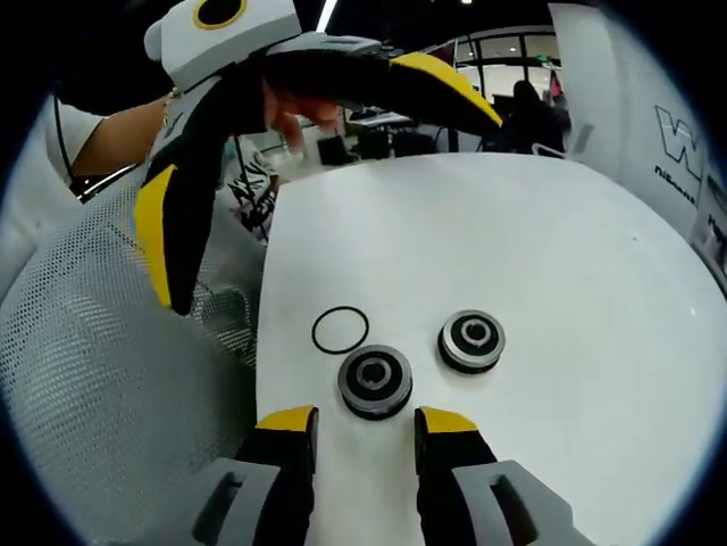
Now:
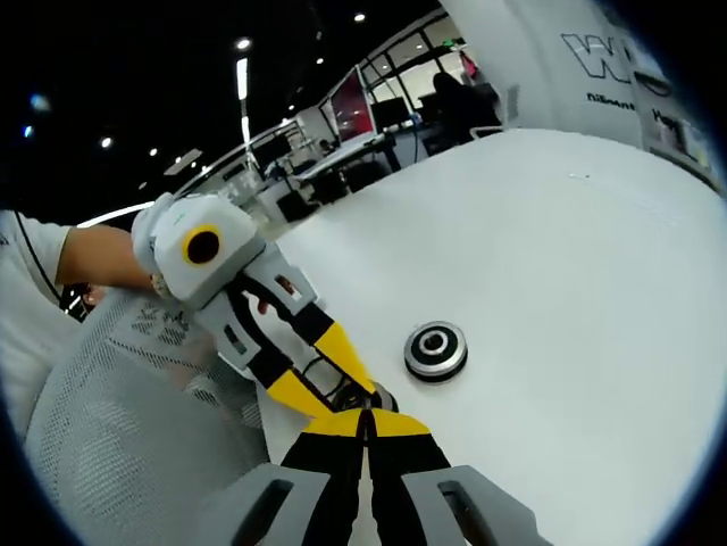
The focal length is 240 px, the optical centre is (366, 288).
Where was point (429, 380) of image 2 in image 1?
[462, 370]
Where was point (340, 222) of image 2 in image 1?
[384, 177]
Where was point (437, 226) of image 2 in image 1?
[490, 219]
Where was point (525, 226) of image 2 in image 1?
[572, 254]
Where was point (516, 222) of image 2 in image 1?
[564, 246]
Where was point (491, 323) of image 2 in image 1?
[526, 333]
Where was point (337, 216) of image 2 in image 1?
[383, 171]
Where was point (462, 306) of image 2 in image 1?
[503, 305]
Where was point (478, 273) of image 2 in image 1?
[523, 279]
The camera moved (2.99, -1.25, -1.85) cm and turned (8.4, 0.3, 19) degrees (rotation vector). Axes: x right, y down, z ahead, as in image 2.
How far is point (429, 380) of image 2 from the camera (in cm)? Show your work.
Same point in image 1: (462, 370)
Lens distortion: too large to triangulate
Depth ≈ 14.2 cm
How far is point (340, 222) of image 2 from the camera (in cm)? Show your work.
Same point in image 1: (384, 177)
Lens distortion: too large to triangulate
Depth ≈ 43.0 cm
